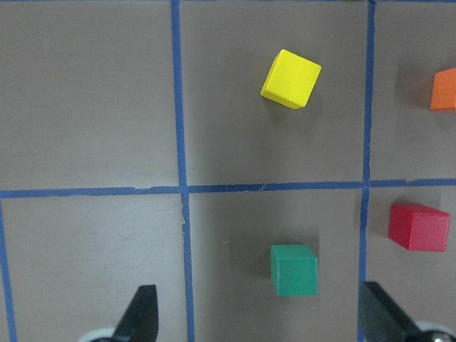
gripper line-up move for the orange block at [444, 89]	right 0.251 meters and up 0.131 meters
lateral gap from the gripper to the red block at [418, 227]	right 0.215 meters
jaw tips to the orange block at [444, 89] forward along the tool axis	0.266 meters
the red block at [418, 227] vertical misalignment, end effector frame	down 0.037 meters
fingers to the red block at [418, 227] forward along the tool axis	0.241 meters
